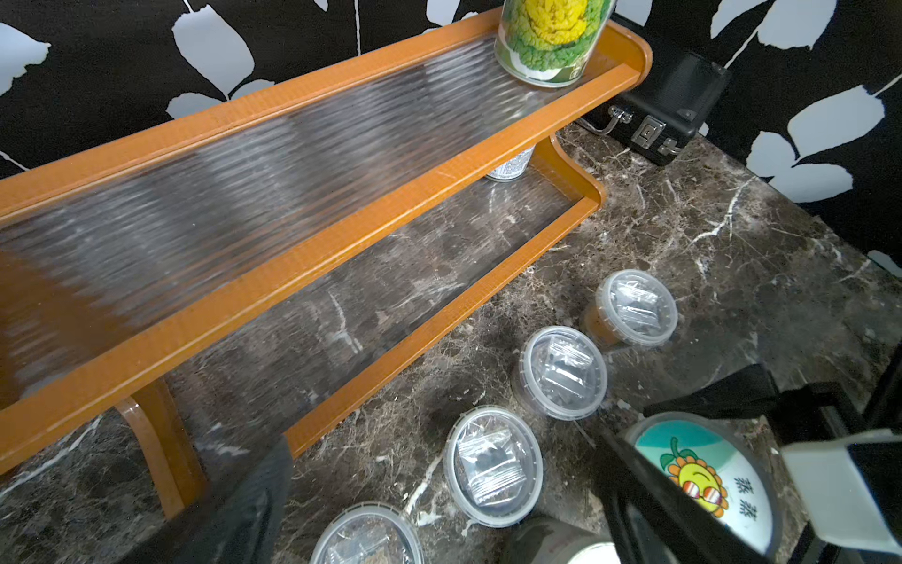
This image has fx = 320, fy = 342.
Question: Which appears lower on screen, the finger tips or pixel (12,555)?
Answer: In the shot, pixel (12,555) appears lower than the finger tips.

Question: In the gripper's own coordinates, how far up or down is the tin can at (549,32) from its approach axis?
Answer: Go 13.2 centimetres up.

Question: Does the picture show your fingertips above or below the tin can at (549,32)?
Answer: In the picture, the fingertips are below the tin can at (549,32).

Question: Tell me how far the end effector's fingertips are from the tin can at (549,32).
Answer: Something like 27.1 centimetres.

